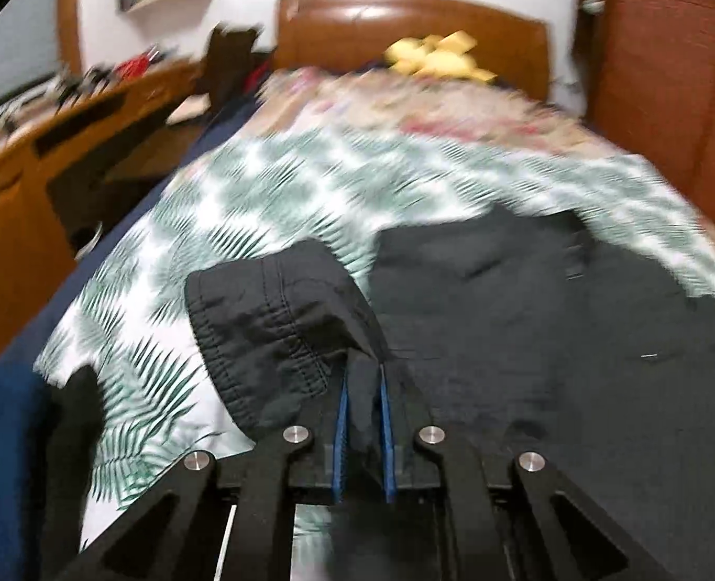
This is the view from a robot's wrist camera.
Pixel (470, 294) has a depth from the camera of 28.7 centimetres.
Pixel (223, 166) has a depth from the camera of 56.1 centimetres.
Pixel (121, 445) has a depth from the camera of 18.5 centimetres.
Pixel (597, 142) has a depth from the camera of 73.5 centimetres.
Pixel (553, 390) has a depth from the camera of 21.5 centimetres.
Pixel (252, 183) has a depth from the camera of 48.9 centimetres.
